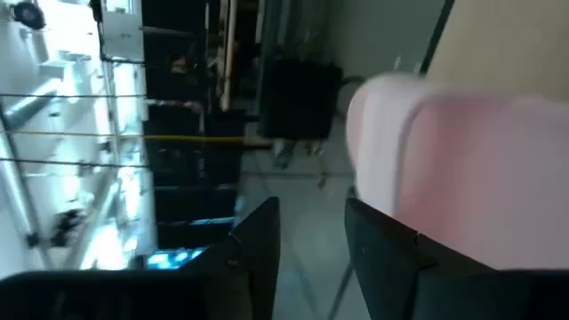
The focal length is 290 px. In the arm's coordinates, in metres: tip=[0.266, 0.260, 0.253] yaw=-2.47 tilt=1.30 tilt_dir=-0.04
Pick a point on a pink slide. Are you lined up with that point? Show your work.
Pink slide: at (462, 169)
Spot straight below the gripper: (482, 222)
Error right in the image ~ 0.003 m
Error up in the image ~ 0.026 m
Image right, in the arm's axes = (cos(yaw), sin(yaw)) = (cos(-2.47), sin(-2.47)) = (-0.783, -0.622)
Image up, in the arm's axes = (-sin(yaw), cos(yaw)) = (0.622, -0.783)
Move = error right * image right + error up * image up = 0.003 * (-0.783, -0.622) + 0.026 * (0.622, -0.783) = (0.014, -0.022) m
Goal = tip + move = (0.266, 0.260) + (0.014, -0.022) = (0.280, 0.238) m
Length of the move = sqrt(0.014**2 + (-0.022)**2) = 0.026 m
Lined up (within 0.02 m)? 0.026 >= 0.02, so no
